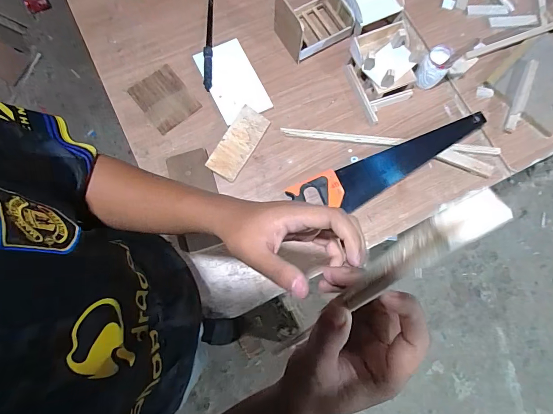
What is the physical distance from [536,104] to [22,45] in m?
1.961

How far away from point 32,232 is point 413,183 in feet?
2.447

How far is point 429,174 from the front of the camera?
796 millimetres

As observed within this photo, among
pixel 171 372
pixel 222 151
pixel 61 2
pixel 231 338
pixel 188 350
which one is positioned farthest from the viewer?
pixel 61 2

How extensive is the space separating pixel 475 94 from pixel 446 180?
0.822ft

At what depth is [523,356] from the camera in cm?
140.8

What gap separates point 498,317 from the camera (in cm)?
143.6

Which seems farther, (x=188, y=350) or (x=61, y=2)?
(x=61, y=2)

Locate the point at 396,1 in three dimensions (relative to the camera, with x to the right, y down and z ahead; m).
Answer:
(0.299, -0.511, 0.831)

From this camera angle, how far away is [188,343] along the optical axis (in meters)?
0.521

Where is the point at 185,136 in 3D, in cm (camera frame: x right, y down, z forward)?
(-21.4, -16.8, 79.0)

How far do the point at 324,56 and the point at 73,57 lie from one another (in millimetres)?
1310

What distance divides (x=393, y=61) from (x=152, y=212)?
700 mm

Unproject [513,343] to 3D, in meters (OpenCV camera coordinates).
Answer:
(1.004, 0.578, 1.418)

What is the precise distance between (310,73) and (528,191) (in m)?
1.342

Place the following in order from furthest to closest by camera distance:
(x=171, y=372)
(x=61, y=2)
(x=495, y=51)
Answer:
(x=61, y=2)
(x=495, y=51)
(x=171, y=372)

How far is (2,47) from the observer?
4.728ft

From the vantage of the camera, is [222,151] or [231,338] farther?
[231,338]

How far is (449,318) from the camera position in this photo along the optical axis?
1421mm

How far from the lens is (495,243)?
151.4 cm

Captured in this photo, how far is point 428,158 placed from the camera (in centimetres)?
79.4

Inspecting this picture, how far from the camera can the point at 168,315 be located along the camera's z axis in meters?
0.467

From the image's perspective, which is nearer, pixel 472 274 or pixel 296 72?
pixel 296 72
